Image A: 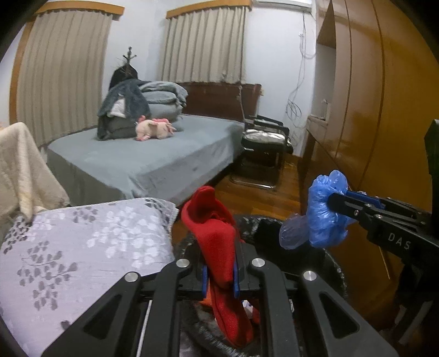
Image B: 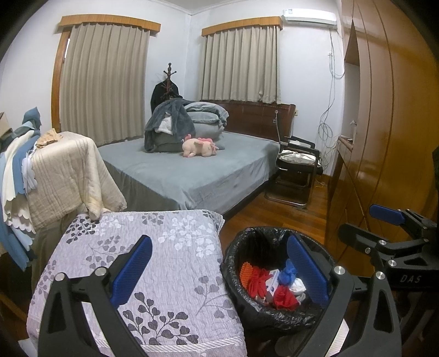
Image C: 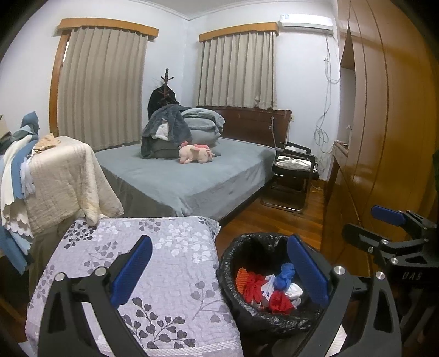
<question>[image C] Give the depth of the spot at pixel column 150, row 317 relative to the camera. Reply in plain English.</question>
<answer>The distance between the lens and the spot at pixel column 150, row 317 is 265 mm.</answer>
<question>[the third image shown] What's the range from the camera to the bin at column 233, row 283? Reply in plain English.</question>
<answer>In camera coordinates, the bin at column 233, row 283 has a depth of 349 mm.</answer>
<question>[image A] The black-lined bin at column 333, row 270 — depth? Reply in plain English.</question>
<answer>The distance between the lens and the black-lined bin at column 333, row 270 is 261 mm.</answer>
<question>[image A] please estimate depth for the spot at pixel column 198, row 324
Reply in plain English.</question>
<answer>From the lens, the spot at pixel column 198, row 324 is about 163 mm away.</answer>
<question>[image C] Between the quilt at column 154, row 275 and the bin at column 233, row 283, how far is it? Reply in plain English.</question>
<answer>The quilt at column 154, row 275 lies at a distance from the bin at column 233, row 283 of about 210 mm.</answer>
